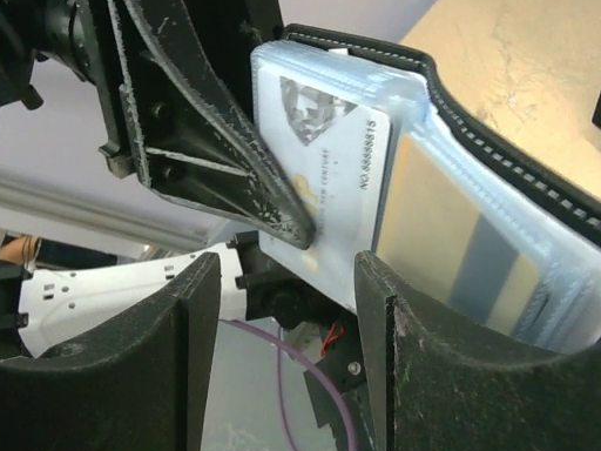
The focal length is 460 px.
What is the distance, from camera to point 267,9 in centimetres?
18.6

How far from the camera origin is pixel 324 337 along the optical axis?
54.3 cm

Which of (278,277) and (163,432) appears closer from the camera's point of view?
(163,432)

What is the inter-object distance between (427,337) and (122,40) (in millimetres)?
146

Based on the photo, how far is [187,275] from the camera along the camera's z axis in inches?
4.76

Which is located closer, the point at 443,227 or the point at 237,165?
the point at 443,227

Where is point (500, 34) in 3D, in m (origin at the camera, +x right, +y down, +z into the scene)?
(0.210, -0.200, 0.478)

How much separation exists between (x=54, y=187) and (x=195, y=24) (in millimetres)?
600

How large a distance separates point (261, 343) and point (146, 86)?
507mm

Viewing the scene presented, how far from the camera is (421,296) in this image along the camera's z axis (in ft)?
0.341

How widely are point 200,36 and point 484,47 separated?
0.401 metres

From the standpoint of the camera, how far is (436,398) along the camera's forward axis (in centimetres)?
6.7

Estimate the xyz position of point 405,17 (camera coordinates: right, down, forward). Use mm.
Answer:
(142, -282, 615)

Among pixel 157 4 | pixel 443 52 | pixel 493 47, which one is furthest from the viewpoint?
pixel 443 52

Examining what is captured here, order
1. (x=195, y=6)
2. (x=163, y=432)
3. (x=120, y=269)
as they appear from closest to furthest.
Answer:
1. (x=163, y=432)
2. (x=195, y=6)
3. (x=120, y=269)

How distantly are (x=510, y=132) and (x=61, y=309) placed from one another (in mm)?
440

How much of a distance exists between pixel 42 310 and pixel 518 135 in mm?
455

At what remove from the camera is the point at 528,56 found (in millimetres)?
447

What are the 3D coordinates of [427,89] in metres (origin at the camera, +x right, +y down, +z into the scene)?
(0.037, -0.039, 0.132)

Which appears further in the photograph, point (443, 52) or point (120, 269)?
point (443, 52)

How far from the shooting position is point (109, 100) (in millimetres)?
187

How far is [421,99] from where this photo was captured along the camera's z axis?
5.08 inches

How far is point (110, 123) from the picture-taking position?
194mm
